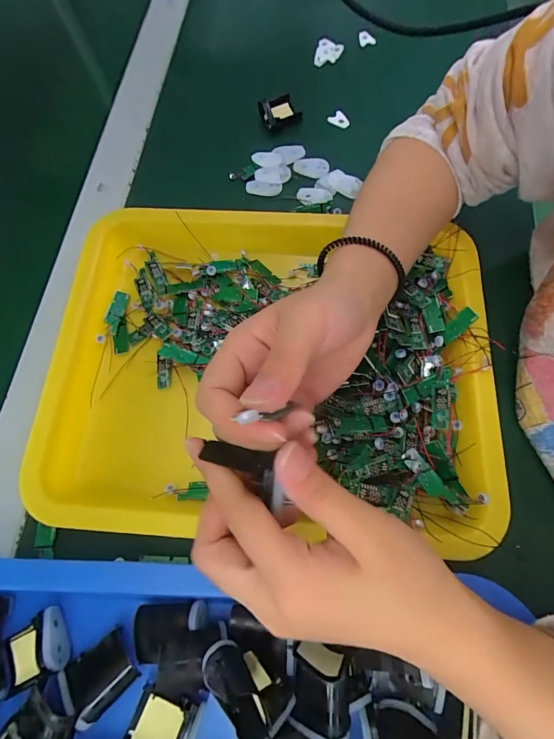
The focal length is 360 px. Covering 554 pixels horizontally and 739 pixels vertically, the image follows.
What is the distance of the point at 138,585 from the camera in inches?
8.64

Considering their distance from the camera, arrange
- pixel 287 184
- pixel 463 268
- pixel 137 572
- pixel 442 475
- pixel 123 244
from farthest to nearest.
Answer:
pixel 287 184 > pixel 123 244 > pixel 463 268 > pixel 442 475 > pixel 137 572

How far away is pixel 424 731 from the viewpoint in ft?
0.681

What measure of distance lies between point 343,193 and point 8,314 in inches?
72.85

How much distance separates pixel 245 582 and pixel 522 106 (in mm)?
291

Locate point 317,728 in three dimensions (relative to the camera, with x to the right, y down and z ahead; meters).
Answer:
(0.023, 0.206, 0.207)

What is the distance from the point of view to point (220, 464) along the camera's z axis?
15.9cm

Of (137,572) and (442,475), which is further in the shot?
(442,475)

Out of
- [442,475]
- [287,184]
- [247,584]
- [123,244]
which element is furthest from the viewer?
[287,184]

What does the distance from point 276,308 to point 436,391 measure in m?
0.149

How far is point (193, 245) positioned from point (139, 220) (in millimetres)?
50

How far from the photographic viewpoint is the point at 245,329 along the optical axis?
0.580ft

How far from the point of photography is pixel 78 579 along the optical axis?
0.721ft

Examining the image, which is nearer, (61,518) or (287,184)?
(61,518)

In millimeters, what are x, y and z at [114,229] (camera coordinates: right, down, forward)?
(-143, -123, 318)

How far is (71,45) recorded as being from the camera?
102.3 cm

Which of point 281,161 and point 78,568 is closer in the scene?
point 78,568

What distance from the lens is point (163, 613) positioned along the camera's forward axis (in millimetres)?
230

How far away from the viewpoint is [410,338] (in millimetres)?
279

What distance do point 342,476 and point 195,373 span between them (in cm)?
13.8

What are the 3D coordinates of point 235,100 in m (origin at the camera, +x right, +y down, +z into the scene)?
(-0.077, -0.494, 0.662)

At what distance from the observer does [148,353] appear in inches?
11.95

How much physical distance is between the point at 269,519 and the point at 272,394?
2.09 inches
